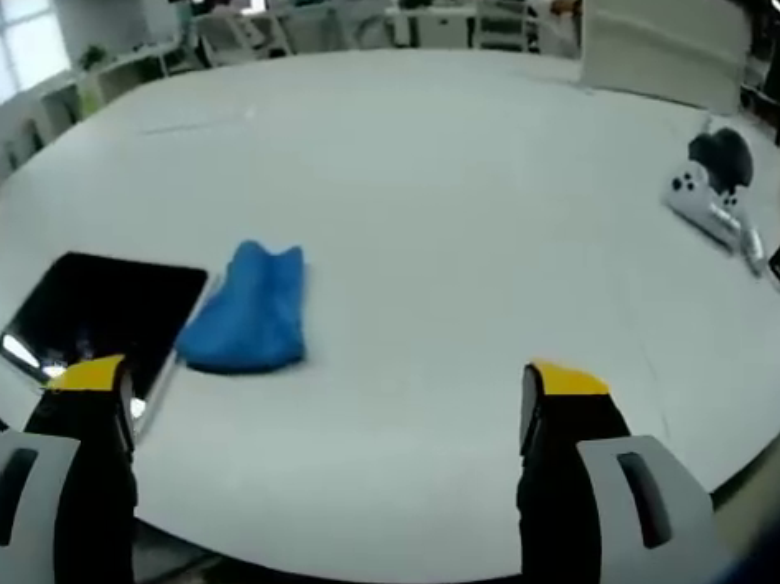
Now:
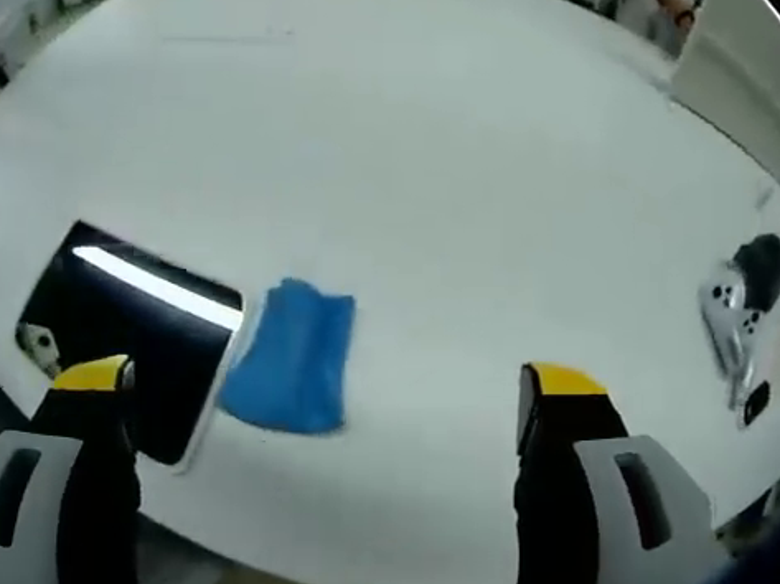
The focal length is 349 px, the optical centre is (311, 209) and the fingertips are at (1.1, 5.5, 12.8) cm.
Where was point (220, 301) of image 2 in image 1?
[186, 280]
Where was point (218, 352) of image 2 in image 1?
[181, 320]
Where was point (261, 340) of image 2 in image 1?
[218, 297]
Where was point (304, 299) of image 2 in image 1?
[255, 250]
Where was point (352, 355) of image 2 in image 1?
[308, 299]
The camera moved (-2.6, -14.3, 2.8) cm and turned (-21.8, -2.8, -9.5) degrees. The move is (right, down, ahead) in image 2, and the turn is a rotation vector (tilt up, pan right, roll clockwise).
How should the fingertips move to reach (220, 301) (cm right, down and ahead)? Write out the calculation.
In image 1: (186, 280)
Lens distortion: small
Corrected for the turn = (186, 280) rotated by (21.8, 2.8, 9.5) degrees = (205, 126)
Parallax in y = 126 - 301 = -175 px
Pixels from centre = 126 - 209 = -83 px
Depth = (focal length * move down - pixels from centre * move ahead) / parallax = (349 * (-14.3) - (-83) * 2.8) / (-175) = (-4990.7 - (-232.4)) / (-175) = -4758.3 / (-175) = 27.2 cm
Right of the camera: about -7.5 cm
Down from the camera: about 7.5 cm
Offset = (right, down, depth) - fingertips = (-7.5, 7.5, 27.2) - (1.1, 5.5, 12.8) = (-8.6, 2.0, 14.4) cm
Would closing now pinch that exact spot? no
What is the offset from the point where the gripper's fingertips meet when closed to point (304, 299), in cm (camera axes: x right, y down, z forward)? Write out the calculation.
In image 1: (255, 250)
Lens distortion: small
Corrected for the turn = (255, 250) rotated by (21.8, 2.8, 9.5) degrees = (276, 107)
Parallax in y = 107 - 299 = -192 px
Pixels from centre = 107 - 209 = -102 px
Depth = (focal length * move down - pixels from centre * move ahead) / parallax = (349 * (-14.3) - (-102) * 2.8) / (-192) = (-4990.7 - (-285.6)) / (-192) = -4705.1 / (-192) = 24.5 cm
Right of the camera: about -0.5 cm
Down from the camera: about 6.5 cm
Offset = (right, down, depth) - fingertips = (-0.5, 6.5, 24.5) - (1.1, 5.5, 12.8) = (-1.6, 1.0, 11.7) cm
Would closing now pinch that exact spot? no
